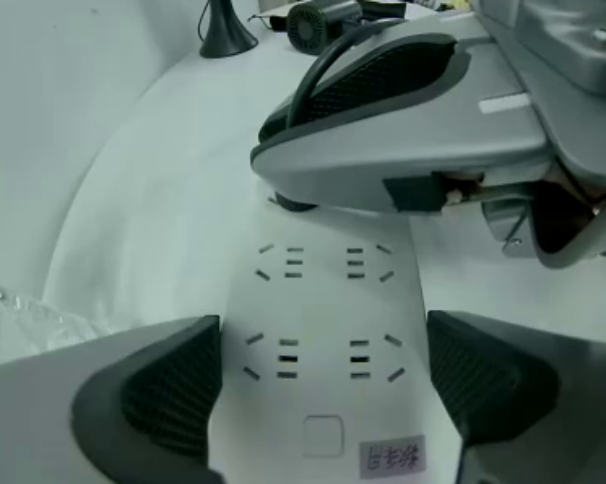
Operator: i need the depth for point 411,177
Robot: 6.1 centimetres
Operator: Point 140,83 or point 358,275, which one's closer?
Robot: Point 358,275
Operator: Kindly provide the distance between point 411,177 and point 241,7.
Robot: 90.1 centimetres
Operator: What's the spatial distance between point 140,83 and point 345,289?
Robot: 35.4 centimetres
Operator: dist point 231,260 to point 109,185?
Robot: 14.6 centimetres
